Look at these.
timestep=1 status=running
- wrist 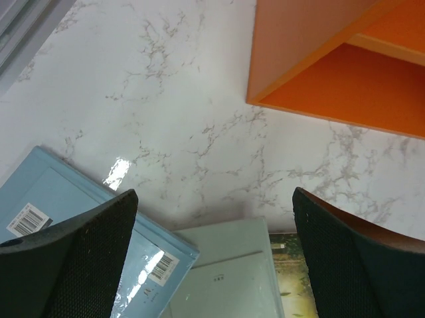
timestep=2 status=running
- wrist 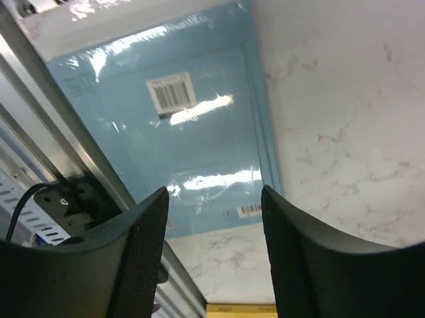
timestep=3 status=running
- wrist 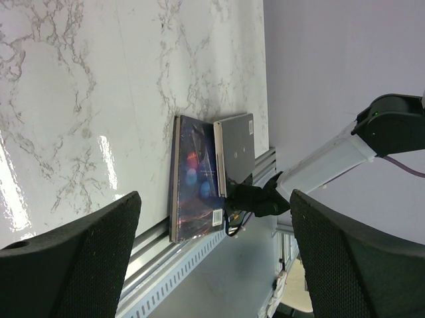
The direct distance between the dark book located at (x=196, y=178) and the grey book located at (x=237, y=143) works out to 5.8 in.
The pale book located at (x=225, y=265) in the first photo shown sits 11.8 in from the camera.
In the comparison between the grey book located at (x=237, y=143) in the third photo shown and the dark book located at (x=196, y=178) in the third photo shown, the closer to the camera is the dark book.
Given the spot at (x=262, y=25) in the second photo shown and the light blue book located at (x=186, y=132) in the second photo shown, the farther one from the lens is the light blue book located at (x=186, y=132) in the second photo shown.
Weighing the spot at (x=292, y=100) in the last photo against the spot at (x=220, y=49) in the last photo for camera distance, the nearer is the spot at (x=220, y=49) in the last photo.
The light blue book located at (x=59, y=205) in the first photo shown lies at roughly 11.1 in from the camera.
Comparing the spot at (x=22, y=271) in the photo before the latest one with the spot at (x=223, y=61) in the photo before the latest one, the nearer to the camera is the spot at (x=22, y=271) in the photo before the latest one.
